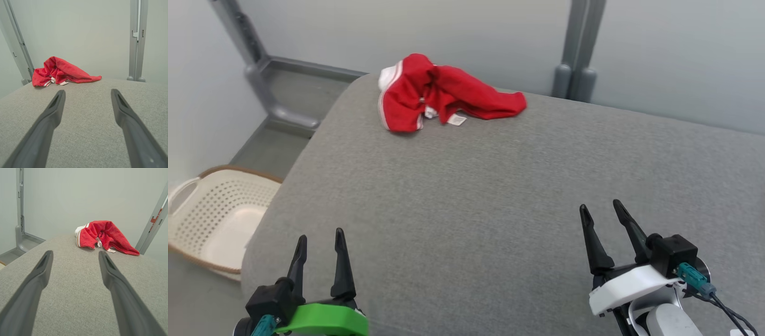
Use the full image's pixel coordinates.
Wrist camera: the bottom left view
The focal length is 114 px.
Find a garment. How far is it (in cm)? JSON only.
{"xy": [105, 236], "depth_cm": 44.6}
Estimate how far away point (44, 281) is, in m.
0.082
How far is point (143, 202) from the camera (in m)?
0.664
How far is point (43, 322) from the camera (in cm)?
19.9
